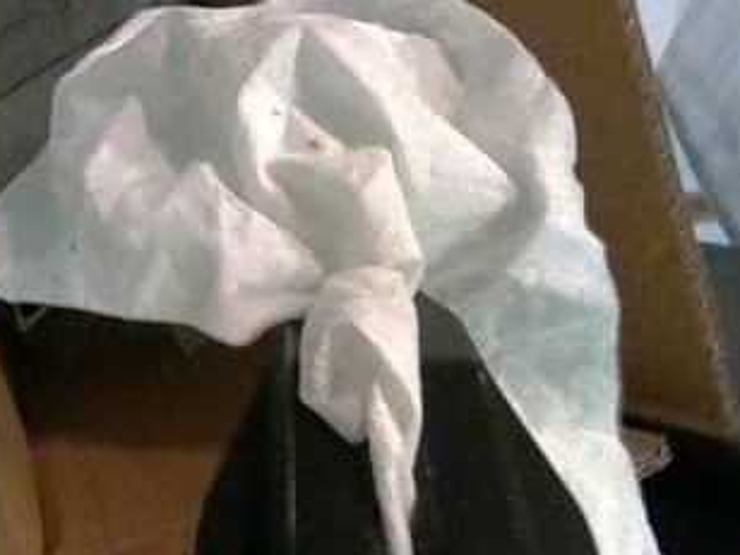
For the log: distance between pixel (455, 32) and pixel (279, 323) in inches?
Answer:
2.0 in
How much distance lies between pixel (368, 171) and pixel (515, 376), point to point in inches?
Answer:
1.2 in
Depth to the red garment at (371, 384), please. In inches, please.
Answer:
Red garment not visible
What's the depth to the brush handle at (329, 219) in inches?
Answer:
Not in frame
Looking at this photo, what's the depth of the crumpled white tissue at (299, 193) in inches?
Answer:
4.1 in
